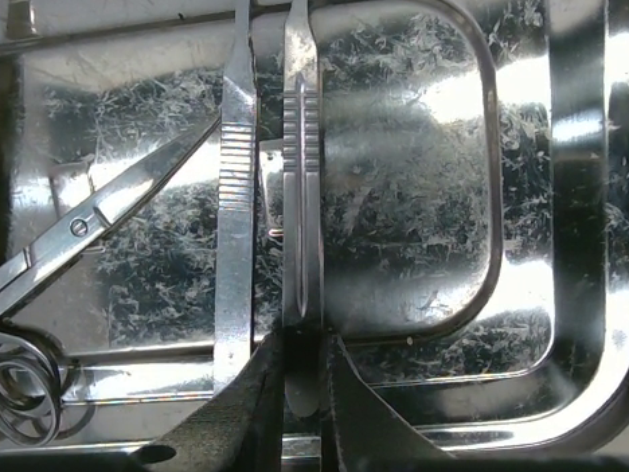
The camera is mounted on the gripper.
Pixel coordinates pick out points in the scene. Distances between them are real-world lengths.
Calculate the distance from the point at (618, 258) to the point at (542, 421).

50 mm

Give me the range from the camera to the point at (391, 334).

146 mm

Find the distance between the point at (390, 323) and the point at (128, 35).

104 mm

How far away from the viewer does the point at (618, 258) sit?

132 mm

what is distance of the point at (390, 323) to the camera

145 mm

